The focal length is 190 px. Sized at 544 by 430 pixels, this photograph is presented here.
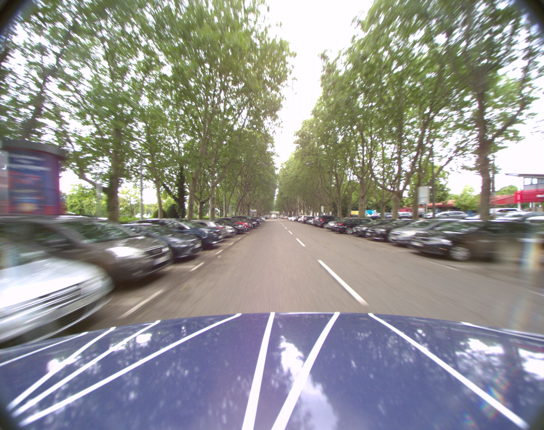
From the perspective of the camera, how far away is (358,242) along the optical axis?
11.7 m

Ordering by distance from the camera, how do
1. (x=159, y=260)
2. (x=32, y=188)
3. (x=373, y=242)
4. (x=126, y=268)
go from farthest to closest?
(x=373, y=242) → (x=32, y=188) → (x=159, y=260) → (x=126, y=268)

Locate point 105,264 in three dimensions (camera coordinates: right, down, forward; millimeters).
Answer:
(-3462, 965, 3935)

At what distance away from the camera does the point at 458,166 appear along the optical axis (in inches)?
902

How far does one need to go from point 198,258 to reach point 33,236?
15.4ft

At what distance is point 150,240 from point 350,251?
8193 millimetres

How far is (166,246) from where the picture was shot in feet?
21.1

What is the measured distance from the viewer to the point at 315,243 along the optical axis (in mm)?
11498

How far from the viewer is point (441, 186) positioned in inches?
1791

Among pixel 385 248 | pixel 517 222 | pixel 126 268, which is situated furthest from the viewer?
pixel 517 222

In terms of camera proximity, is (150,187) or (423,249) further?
(150,187)

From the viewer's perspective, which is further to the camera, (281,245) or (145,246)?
(281,245)

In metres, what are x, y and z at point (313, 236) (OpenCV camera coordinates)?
(3.26, 1.52, 15.32)

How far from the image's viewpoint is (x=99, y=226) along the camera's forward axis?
5.22m

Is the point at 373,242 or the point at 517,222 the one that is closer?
the point at 373,242

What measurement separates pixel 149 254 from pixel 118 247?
715 mm

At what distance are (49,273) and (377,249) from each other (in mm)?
10802

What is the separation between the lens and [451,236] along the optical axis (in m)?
6.74

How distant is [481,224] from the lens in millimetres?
9714

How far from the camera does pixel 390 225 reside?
12312 millimetres

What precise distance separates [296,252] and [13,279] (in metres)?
7.75

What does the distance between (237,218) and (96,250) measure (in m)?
20.0

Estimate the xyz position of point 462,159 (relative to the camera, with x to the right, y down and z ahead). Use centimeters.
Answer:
(2229, -681, 2246)
